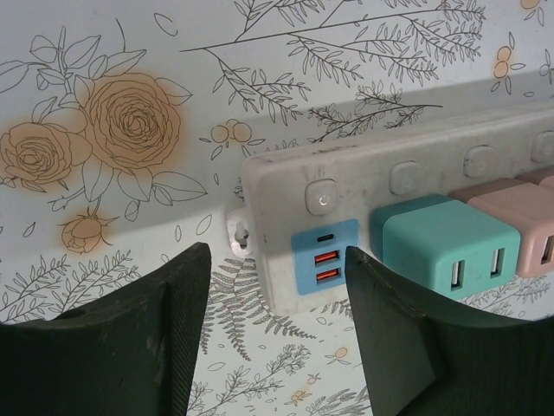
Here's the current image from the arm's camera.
Estimate the left/right move needed to align the gripper with the socket strip at (383, 168). In m, please. Answer in a sentence.
Measured sideways from the fingers, the position of the socket strip at (383, 168) is 0.049 m to the right.
Can you confirm the blue USB block at (318, 247) lies to the right of the end effector?
yes
How much further along its pointing direction must the tool tip go to reach the level of the blue USB block at (318, 247) in m? Answer in a sentence.
The approach depth from the fingertips to the blue USB block at (318, 247) is about 0.007 m.
how far ahead along the gripper direction is the socket strip at (383, 168)
In m, please. Answer in a sentence.
To be level with the socket strip at (383, 168), the gripper must still advance 0.033 m.
